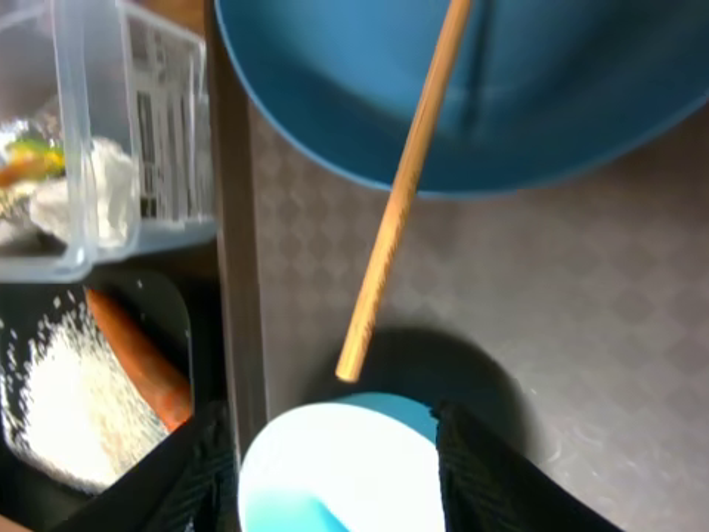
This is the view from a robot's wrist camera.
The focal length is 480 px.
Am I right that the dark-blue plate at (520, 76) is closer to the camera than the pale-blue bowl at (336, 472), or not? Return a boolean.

true

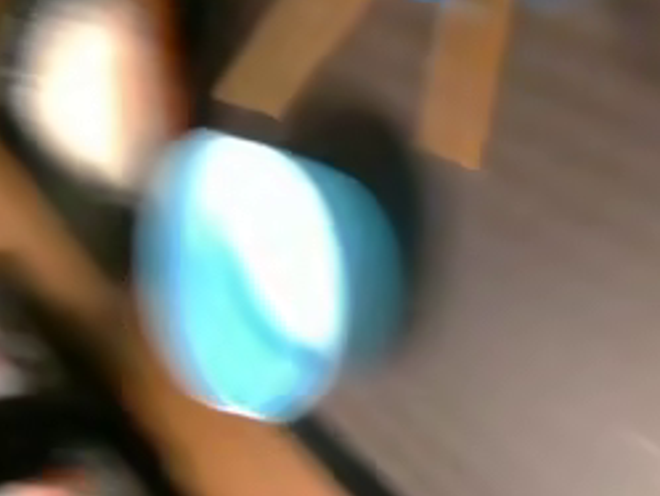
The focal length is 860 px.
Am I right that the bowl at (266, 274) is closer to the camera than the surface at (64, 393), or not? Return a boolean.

true

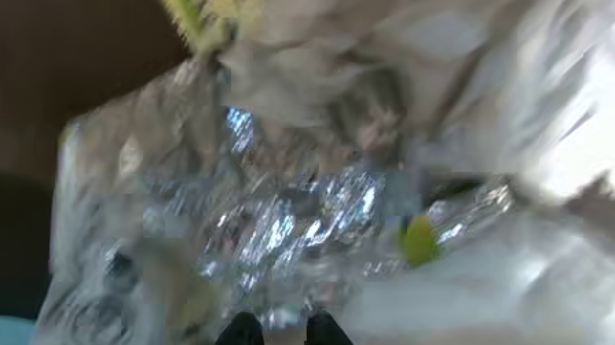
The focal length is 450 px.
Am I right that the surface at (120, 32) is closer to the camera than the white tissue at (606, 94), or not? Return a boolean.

false

